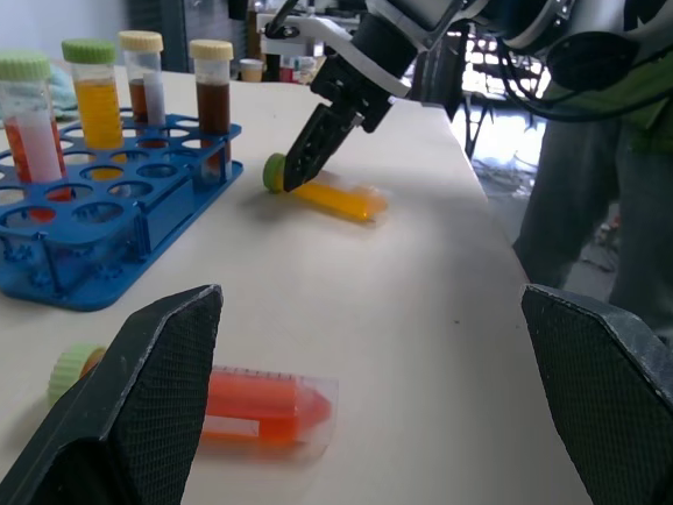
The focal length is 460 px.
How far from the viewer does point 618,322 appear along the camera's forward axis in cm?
7.3

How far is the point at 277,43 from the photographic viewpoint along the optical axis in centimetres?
35.6

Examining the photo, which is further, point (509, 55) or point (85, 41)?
point (509, 55)

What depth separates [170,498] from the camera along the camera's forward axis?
70 mm

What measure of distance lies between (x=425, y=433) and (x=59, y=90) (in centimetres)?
58.1

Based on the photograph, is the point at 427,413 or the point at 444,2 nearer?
the point at 427,413

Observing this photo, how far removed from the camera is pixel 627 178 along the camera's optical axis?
0.824 metres

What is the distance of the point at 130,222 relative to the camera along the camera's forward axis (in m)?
0.281

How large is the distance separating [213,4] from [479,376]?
4.744ft

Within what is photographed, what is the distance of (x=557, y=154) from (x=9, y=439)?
99.2 cm

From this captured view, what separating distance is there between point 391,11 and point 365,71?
43mm

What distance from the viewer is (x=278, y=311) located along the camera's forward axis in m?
0.272

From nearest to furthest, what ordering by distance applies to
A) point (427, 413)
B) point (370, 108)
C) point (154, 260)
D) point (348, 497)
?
point (348, 497), point (427, 413), point (154, 260), point (370, 108)

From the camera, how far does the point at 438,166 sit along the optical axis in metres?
0.524

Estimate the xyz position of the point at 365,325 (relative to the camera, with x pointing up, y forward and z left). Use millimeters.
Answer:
(-42, 267, -17)

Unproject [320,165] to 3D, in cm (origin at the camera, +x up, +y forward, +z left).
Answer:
(7.1, 37.7, 1.3)

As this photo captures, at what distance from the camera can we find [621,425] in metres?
0.068
